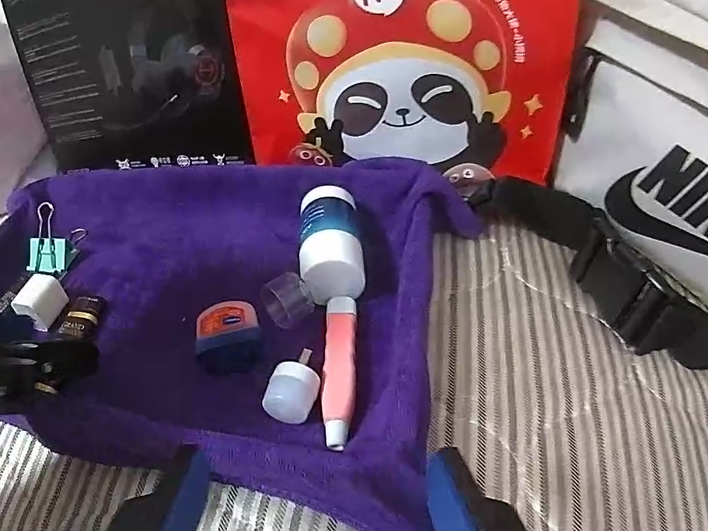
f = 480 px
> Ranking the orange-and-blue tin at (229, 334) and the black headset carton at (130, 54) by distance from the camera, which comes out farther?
My answer is the black headset carton.
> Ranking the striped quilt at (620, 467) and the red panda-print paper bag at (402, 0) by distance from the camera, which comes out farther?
My answer is the red panda-print paper bag.
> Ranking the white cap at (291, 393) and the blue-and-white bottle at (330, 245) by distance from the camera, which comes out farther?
My answer is the blue-and-white bottle.
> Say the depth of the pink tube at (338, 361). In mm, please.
Looks like 234 mm.
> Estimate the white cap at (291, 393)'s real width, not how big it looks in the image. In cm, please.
It's about 2.3 cm across.
